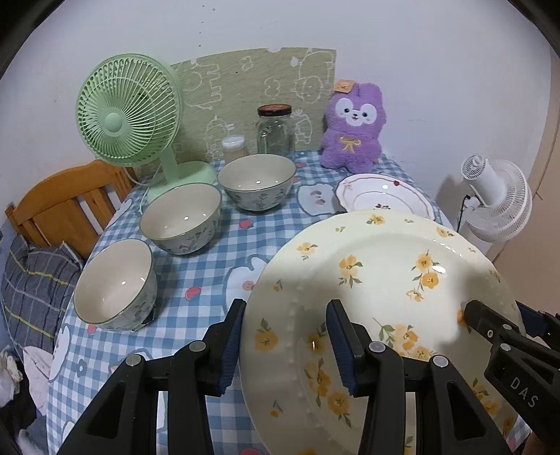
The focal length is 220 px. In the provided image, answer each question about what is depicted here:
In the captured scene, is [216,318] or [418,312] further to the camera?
[216,318]

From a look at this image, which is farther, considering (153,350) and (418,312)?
(153,350)

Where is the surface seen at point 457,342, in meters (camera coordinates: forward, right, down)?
(0.104, 0.128, 0.079)

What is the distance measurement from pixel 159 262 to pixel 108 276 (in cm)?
9.0

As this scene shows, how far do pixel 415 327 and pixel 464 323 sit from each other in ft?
0.146

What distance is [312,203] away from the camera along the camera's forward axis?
0.388m

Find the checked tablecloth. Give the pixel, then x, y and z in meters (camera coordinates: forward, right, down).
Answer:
(218, 269), at (0.291, -0.083, 0.056)

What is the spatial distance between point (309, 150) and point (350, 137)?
0.150m

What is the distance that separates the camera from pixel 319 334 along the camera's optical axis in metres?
0.108

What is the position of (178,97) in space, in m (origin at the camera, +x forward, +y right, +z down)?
(0.278, -0.159, -0.207)

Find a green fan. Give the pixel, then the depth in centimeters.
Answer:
[128,113], 24.9 centimeters

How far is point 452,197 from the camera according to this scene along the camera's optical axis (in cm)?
67.8

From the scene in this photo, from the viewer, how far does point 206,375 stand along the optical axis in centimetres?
6.0

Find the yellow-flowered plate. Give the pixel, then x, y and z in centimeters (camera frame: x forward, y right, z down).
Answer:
[385,283], at (14.1, 7.5, 3.9)

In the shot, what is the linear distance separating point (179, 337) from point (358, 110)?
20.09 inches

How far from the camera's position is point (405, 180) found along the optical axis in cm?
45.1

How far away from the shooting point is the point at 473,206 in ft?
1.605

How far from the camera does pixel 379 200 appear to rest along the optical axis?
38.3 centimetres

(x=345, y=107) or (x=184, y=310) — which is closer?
(x=184, y=310)

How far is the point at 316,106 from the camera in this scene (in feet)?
1.579
